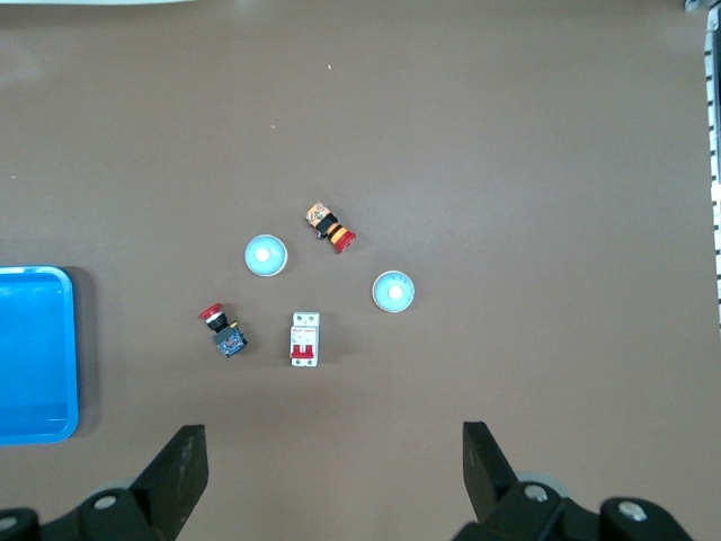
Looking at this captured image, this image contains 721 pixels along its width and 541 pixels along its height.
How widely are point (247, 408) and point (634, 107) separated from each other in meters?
0.774

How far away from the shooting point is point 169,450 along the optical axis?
0.129m

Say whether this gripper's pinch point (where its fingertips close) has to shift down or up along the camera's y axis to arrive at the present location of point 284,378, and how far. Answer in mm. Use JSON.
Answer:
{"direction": "down", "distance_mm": 105}

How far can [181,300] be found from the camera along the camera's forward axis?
0.671 metres

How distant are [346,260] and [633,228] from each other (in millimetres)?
460

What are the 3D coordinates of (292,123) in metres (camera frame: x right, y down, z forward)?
(-0.109, -0.230, 0.671)

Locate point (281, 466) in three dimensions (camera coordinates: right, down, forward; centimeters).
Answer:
(-12.9, 30.4, 68.1)

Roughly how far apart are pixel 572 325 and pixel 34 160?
87.5 cm

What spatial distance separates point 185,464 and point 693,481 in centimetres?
86.3

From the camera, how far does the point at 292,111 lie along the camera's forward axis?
2.200ft

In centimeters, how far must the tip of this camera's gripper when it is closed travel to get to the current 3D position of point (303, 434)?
55.9

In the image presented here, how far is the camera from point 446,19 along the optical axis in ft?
2.214

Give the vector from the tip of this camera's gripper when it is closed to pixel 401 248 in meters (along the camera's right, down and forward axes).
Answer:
(0.071, -0.097, 0.517)

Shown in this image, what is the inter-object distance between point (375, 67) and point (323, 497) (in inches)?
26.72

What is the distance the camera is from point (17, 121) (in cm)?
65.9

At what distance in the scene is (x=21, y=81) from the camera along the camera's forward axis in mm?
658

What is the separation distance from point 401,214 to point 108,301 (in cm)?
47.2

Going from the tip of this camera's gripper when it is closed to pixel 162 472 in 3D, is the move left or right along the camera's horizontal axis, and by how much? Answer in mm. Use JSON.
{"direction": "left", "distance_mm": 43}

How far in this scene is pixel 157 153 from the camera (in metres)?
0.666

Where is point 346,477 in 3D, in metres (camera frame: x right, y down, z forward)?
(-0.026, 0.323, 0.685)

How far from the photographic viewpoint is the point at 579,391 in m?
0.692

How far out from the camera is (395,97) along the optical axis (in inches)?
26.57
